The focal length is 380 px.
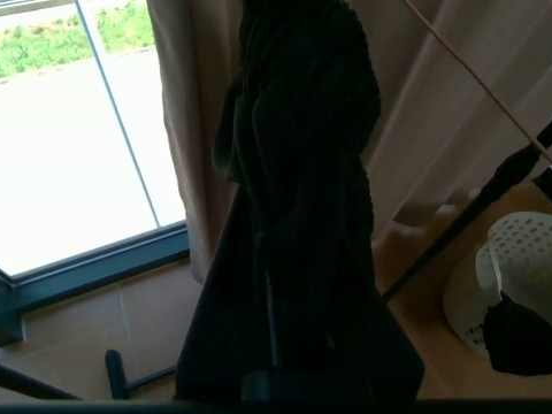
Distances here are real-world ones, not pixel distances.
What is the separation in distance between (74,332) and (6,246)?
32.5cm

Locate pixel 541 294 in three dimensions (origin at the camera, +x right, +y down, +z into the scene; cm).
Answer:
(81.6, 27.3, 120.6)

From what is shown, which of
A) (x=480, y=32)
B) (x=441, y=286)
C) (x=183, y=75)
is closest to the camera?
(x=183, y=75)

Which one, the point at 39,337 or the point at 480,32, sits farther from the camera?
the point at 39,337

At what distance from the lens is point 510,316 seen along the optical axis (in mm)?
915

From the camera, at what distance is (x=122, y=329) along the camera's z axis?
3.624 feet

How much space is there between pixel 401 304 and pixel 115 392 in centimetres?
91.4

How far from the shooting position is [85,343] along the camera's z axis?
3.516 feet

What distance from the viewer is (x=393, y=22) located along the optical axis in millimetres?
543

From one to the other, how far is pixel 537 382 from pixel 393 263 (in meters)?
0.514

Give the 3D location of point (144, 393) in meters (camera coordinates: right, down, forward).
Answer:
(-0.373, 0.526, 1.013)

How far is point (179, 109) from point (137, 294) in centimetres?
86.2

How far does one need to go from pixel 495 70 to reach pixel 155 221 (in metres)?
1.000

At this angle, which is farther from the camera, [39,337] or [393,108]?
[39,337]

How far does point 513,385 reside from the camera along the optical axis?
113.5cm

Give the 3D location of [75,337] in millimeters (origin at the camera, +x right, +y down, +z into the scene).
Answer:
(-612, 397, 1077)

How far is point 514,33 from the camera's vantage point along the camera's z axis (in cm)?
65.0

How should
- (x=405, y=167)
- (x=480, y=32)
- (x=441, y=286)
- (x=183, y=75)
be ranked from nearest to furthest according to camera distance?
1. (x=183, y=75)
2. (x=480, y=32)
3. (x=405, y=167)
4. (x=441, y=286)

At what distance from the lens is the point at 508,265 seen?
1.249m

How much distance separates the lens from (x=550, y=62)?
74.5cm

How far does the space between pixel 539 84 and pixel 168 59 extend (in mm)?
766

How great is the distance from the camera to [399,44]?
0.584 meters

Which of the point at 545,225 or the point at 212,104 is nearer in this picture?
the point at 212,104
